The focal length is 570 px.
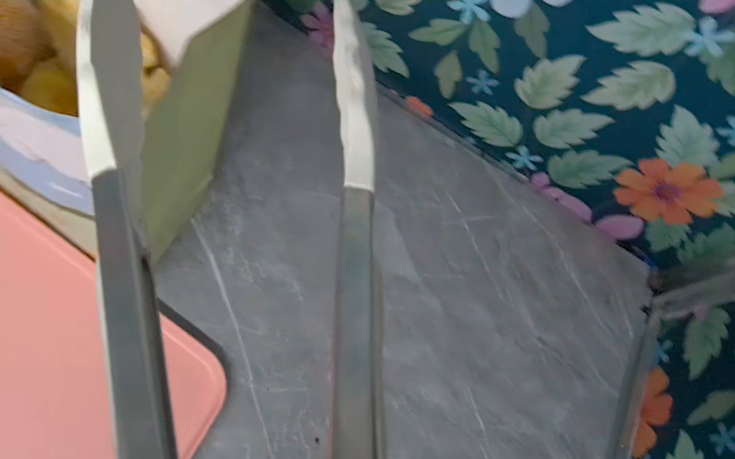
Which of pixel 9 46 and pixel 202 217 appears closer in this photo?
pixel 9 46

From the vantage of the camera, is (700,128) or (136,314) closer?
(136,314)

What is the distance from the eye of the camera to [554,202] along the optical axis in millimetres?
685

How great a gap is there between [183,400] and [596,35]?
1.496 ft

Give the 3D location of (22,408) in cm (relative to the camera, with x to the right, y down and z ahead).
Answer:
(-26.9, 13.3, 40.0)

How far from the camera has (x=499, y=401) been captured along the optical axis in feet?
1.874

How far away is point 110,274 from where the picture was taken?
0.085m

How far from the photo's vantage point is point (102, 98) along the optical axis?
0.098 m

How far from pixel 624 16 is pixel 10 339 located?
55.9 cm

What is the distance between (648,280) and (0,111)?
65.2 centimetres

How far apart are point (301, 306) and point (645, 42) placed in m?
0.354

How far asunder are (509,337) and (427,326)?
0.085 m

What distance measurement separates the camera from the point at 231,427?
464 millimetres

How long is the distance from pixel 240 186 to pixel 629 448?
1.498 feet

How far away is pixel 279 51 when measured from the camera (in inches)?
24.22

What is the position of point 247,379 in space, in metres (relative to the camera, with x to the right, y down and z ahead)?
(-0.106, 0.122, 0.483)

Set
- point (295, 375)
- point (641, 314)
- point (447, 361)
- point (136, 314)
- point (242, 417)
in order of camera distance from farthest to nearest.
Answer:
point (641, 314), point (447, 361), point (295, 375), point (242, 417), point (136, 314)

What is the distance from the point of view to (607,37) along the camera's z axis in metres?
0.544

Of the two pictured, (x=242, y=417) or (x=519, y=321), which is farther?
(x=519, y=321)

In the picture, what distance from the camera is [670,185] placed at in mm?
638

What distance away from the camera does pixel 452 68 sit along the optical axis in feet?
2.045

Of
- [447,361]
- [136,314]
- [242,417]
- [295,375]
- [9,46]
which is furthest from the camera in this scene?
[447,361]

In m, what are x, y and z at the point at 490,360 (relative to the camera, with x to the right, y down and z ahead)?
(0.110, 0.118, 0.582)
